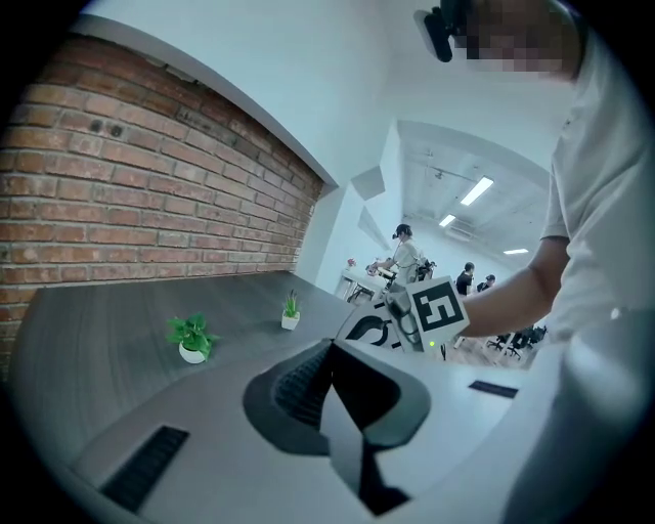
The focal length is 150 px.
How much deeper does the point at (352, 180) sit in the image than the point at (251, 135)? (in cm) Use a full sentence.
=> The additional distance from the camera to the point at (352, 180), beyond the point at (251, 135), is 46.4 cm.
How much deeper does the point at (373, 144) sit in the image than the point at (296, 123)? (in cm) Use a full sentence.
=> The additional distance from the camera to the point at (373, 144), beyond the point at (296, 123), is 35.0 cm.
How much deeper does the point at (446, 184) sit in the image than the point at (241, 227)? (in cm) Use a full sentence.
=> The additional distance from the camera to the point at (446, 184), beyond the point at (241, 227), is 193.9 cm.
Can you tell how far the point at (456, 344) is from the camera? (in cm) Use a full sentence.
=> The image puts the point at (456, 344) at a depth of 221.6 cm.
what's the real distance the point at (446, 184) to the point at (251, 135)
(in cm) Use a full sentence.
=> The segment joining the point at (446, 184) and the point at (251, 135) has a length of 367.5 cm.
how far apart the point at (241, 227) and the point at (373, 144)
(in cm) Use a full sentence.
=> The actual distance between the point at (241, 227) and the point at (373, 144) is close to 93.9 cm.
